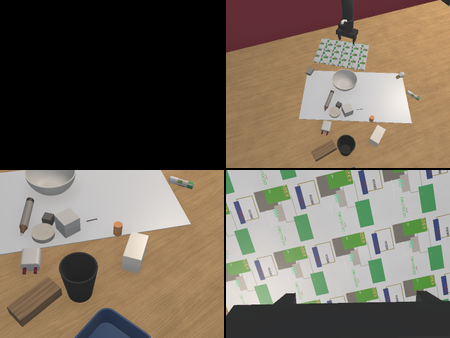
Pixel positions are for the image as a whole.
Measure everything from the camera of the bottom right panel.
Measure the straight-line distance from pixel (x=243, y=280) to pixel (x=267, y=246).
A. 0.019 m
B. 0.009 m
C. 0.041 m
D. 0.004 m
C. 0.041 m
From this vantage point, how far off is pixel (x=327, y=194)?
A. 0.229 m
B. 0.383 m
A. 0.229 m
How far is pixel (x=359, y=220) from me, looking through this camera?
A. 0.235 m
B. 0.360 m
A. 0.235 m
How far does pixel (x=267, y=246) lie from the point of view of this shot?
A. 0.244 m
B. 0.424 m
A. 0.244 m
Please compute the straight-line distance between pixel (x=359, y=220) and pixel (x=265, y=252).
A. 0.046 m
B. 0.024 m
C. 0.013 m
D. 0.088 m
D. 0.088 m
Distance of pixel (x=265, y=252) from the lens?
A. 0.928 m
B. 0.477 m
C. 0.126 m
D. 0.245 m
D. 0.245 m
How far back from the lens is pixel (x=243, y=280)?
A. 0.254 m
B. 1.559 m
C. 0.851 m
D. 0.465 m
A. 0.254 m
